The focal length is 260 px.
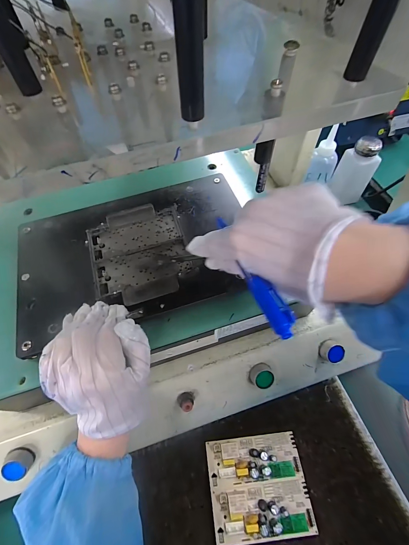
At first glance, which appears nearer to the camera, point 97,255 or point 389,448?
point 97,255

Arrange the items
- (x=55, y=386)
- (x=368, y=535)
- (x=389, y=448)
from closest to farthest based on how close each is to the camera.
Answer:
(x=55, y=386), (x=368, y=535), (x=389, y=448)

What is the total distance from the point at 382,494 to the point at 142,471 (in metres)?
0.279

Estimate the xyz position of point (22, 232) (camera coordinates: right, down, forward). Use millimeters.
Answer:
(-225, -49, 313)

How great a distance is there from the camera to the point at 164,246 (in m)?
0.307

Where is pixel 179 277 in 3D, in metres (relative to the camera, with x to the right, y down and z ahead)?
(-0.027, 0.006, 0.277)

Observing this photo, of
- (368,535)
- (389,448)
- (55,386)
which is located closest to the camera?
(55,386)

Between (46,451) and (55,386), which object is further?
(46,451)

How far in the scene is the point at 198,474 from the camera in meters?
0.301

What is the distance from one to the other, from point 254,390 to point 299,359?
74 mm

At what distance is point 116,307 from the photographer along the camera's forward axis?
0.823 feet

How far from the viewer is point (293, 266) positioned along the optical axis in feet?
0.520

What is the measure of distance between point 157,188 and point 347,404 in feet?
1.289

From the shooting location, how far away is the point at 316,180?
0.523 m

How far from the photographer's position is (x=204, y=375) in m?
0.318

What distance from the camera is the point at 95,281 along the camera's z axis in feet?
0.917

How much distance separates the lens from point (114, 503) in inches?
8.62

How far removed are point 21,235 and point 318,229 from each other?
13.09 inches

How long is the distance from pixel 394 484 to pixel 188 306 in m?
0.324

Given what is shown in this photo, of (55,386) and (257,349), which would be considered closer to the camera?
(55,386)

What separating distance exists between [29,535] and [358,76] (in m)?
0.395

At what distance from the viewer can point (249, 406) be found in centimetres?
33.6

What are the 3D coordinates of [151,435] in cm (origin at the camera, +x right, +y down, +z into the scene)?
(-6.5, 20.1, 30.6)
